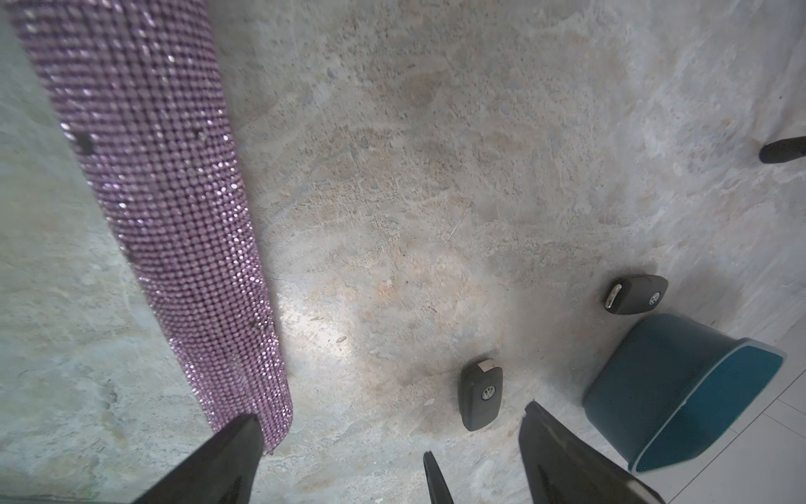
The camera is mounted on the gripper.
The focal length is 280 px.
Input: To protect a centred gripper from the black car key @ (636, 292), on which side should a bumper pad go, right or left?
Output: right
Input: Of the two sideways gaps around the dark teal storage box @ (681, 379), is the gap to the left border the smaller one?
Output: no
